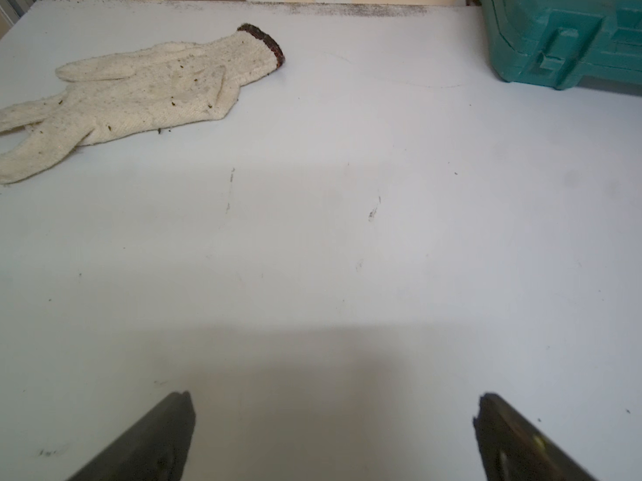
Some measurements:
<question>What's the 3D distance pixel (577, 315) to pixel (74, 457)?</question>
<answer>About 9.7 inches.</answer>
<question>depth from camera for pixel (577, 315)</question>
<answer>About 6.0 inches.</answer>
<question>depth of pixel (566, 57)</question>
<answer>About 9.1 inches.</answer>
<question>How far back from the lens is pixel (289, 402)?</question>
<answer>About 5.3 inches.</answer>
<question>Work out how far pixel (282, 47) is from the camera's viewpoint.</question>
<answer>About 11.1 inches.</answer>
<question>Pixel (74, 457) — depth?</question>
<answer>About 5.0 inches.</answer>
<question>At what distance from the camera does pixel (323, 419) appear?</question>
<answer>About 5.2 inches.</answer>
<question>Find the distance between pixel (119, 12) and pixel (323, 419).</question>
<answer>About 16.3 inches.</answer>
